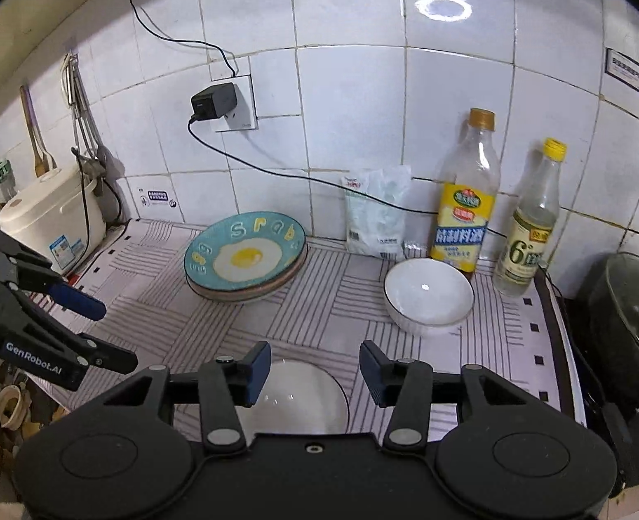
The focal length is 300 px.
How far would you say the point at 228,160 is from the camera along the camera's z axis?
1.679 feet

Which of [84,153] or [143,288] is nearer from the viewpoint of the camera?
[143,288]

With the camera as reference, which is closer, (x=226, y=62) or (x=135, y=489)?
(x=135, y=489)

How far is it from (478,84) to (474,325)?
0.33 metres

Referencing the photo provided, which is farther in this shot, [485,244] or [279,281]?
[485,244]

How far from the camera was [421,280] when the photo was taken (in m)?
0.40

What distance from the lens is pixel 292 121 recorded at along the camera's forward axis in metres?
0.44

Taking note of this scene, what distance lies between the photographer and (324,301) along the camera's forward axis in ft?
1.41

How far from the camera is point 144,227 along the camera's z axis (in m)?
0.62

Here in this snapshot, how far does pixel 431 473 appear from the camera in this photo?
0.04m

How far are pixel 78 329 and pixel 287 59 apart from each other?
55.8 cm

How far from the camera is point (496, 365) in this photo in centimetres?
32.4

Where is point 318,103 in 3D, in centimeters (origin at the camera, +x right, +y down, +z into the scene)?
(0.0, -23.0, 41.0)

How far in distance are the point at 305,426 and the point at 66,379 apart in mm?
242

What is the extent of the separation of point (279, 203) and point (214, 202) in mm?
141

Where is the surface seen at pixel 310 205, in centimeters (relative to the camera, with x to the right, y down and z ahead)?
(-1.6, -9.5, 52.8)

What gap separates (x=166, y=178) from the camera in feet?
1.87
